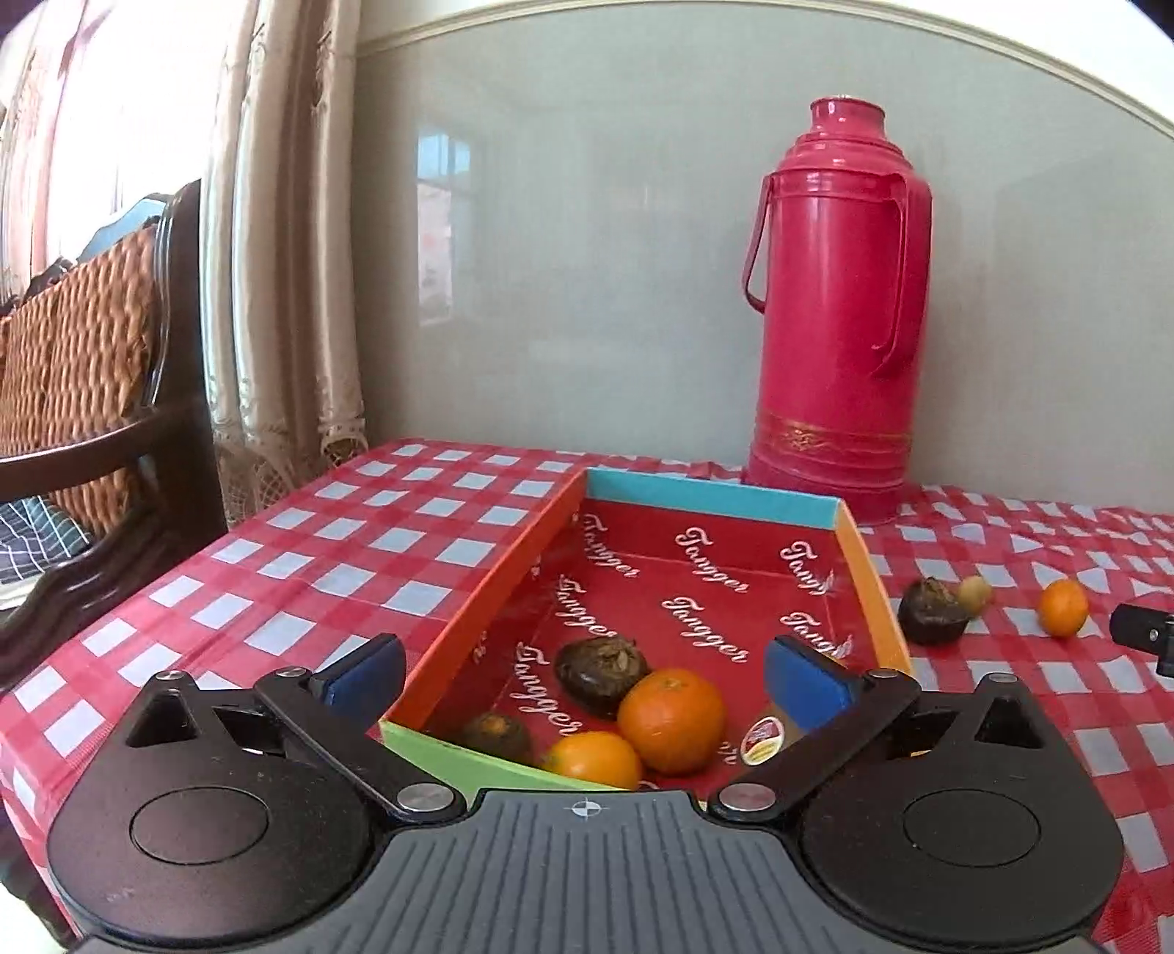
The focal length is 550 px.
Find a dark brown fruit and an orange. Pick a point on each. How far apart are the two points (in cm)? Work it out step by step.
Dark brown fruit: at (596, 671), depth ≈ 21.7 cm
Orange: at (674, 713), depth ≈ 18.4 cm
Offset in the image plane ≈ 2.8 cm
Depth offset = 21.7 - 18.4 = 3.3 cm
Distance = √(offset in the image plane² + depth offset²) = √(2.8² + 3.3²) = 4.3 cm
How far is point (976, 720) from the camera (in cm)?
6.8
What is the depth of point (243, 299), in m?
0.48
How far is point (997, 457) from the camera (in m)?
0.49
